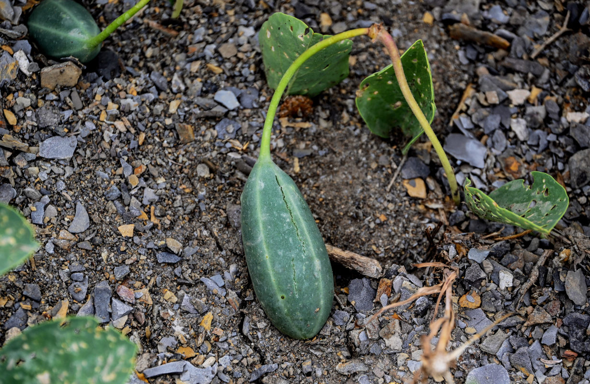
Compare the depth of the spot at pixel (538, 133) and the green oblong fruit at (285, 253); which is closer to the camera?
The green oblong fruit at (285, 253)

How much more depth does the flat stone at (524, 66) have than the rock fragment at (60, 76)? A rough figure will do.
3 cm

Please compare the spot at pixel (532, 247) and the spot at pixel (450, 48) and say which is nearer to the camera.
The spot at pixel (532, 247)

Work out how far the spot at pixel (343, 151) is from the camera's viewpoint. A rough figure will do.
23 cm

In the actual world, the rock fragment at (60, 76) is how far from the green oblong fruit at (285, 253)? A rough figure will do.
8 cm

